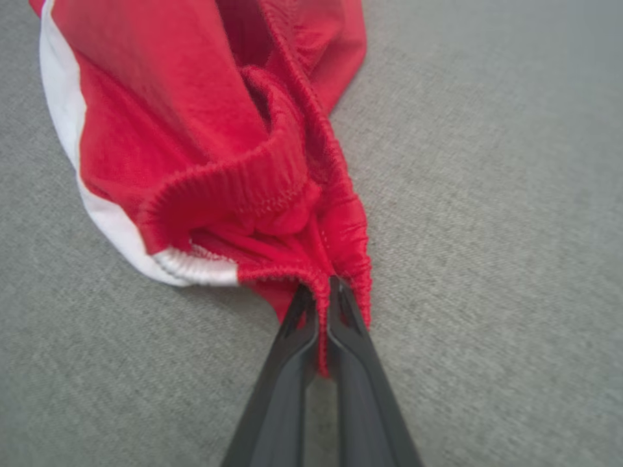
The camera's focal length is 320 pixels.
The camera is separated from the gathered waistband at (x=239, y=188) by 0.097 meters.
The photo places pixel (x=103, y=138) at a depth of 0.128 meters.
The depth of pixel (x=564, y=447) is 0.079 meters.
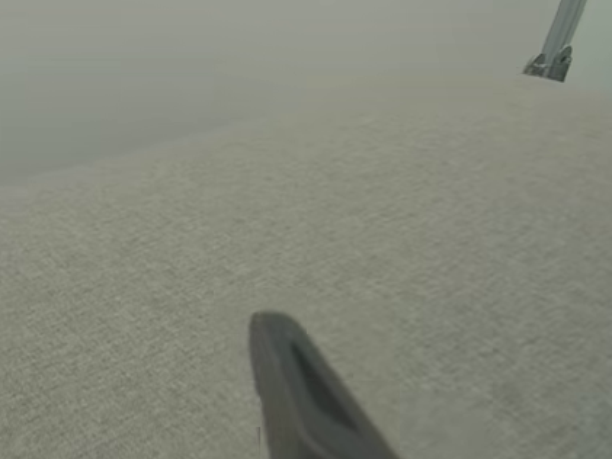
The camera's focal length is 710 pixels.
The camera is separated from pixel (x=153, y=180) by 0.349 meters.
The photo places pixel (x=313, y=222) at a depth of 0.319 meters.
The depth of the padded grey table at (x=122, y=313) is 0.239 meters.
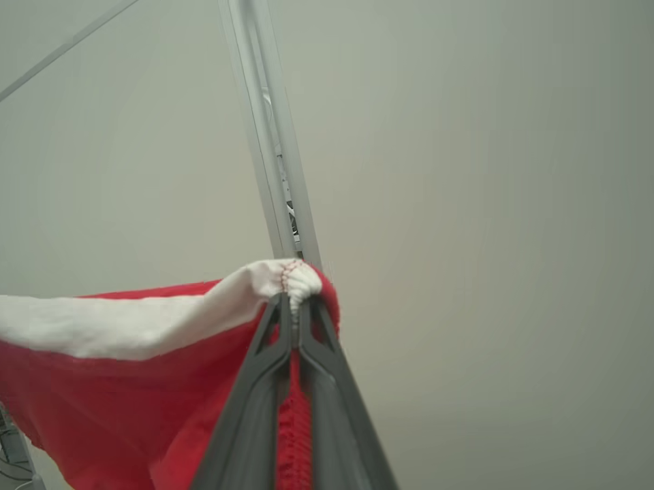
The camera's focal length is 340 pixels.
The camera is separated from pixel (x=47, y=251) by 0.657 meters.
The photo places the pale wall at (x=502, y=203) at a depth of 0.444 meters.
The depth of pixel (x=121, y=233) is 0.607 meters.
